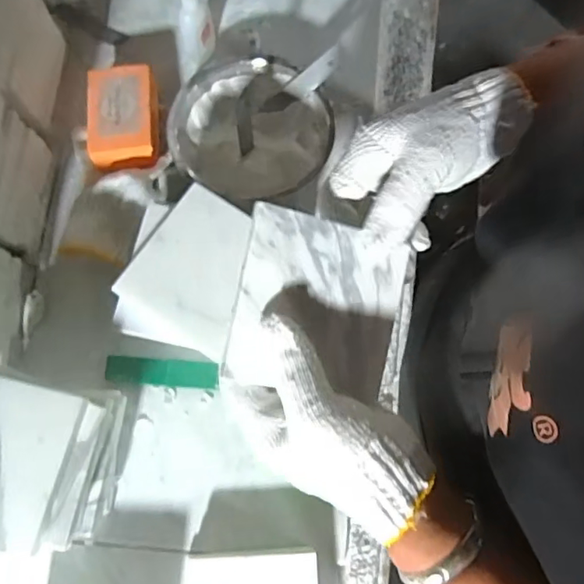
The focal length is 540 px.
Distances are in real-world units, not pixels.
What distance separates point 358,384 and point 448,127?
15.9cm

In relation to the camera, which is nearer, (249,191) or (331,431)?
(331,431)

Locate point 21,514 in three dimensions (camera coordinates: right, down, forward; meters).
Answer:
(-0.164, 0.136, 0.332)

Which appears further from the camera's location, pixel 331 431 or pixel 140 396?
pixel 140 396

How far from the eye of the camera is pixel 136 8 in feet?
1.900

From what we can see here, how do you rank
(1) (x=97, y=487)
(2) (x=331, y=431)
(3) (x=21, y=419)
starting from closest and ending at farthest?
1. (2) (x=331, y=431)
2. (3) (x=21, y=419)
3. (1) (x=97, y=487)

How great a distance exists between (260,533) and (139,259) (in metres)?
0.245

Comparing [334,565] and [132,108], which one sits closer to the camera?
[334,565]

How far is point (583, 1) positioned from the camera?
5.303 feet

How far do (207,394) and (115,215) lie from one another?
176mm

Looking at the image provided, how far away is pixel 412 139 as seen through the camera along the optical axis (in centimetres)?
31.1

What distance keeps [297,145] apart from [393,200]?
218mm

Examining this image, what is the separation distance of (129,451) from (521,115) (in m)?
0.393

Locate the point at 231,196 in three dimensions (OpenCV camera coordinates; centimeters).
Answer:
(-5.3, -8.6, 49.4)

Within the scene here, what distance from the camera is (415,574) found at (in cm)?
28.2

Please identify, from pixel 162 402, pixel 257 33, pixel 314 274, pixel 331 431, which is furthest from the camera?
pixel 257 33

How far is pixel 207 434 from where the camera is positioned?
1.535ft

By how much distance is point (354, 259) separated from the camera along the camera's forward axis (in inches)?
12.71

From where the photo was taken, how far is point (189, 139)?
523mm

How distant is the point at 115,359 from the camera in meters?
0.472

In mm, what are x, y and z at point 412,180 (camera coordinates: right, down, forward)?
(68, -62, 305)

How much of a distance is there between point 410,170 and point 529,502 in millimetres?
181

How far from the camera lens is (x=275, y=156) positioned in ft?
1.652
